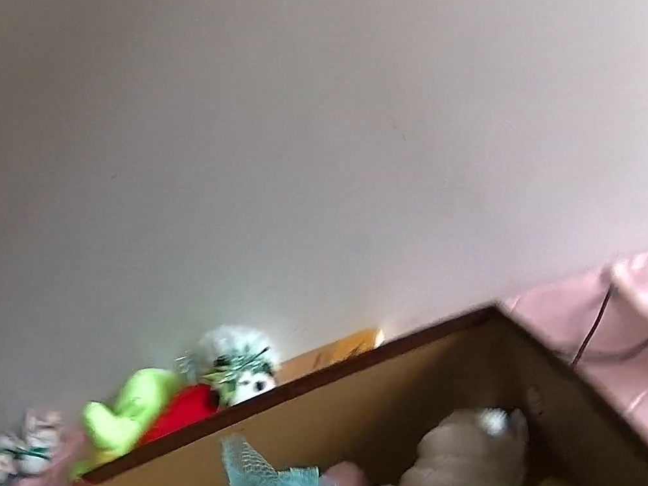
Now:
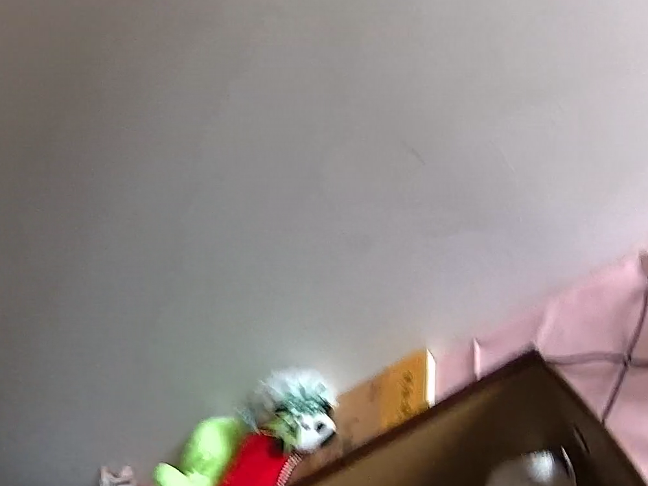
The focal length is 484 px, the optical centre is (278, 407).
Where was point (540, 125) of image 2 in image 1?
[526, 131]
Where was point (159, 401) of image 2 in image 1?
[99, 344]
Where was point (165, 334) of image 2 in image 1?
[119, 275]
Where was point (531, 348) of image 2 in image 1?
[492, 305]
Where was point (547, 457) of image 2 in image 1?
[500, 414]
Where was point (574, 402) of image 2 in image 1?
[539, 353]
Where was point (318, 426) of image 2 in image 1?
[257, 384]
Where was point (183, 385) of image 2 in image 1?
[126, 331]
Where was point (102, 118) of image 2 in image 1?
[107, 51]
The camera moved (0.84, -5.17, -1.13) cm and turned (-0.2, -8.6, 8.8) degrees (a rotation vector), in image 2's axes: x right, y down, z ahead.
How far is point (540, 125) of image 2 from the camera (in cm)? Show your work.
Match in image 1: (526, 131)
Lens distortion: too large to triangulate
Depth ~ 36.4 cm
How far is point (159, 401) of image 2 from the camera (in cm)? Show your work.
Match in image 1: (99, 344)
Lens distortion: too large to triangulate
Depth ~ 70.9 cm
